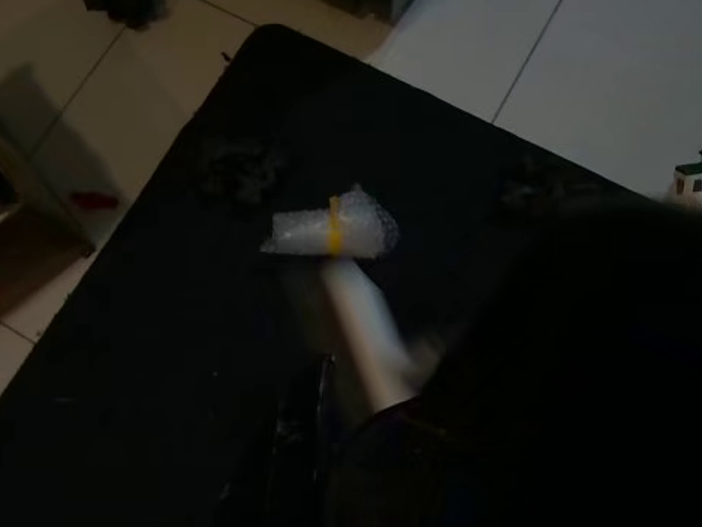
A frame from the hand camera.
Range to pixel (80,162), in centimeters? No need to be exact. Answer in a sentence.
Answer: The depth at pixel (80,162) is 77 centimetres.
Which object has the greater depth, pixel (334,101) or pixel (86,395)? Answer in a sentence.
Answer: Between pixel (334,101) and pixel (86,395), the greater distance from the camera belongs to pixel (334,101).
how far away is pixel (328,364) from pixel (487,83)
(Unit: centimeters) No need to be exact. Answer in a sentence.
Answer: The distance separating pixel (487,83) and pixel (328,364) is roughly 76 centimetres.
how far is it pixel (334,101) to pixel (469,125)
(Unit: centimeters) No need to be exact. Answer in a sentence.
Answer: The vector from pixel (334,101) to pixel (469,125) has a length of 17 centimetres.
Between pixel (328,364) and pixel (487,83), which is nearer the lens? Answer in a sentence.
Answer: Depth-wise, of pixel (487,83) and pixel (328,364), the nearer is pixel (328,364).
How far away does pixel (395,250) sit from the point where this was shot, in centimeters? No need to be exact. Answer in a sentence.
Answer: Pixel (395,250) is at a depth of 71 centimetres.
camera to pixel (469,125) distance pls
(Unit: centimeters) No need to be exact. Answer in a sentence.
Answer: From where the picture was taken, pixel (469,125) is about 76 centimetres away.
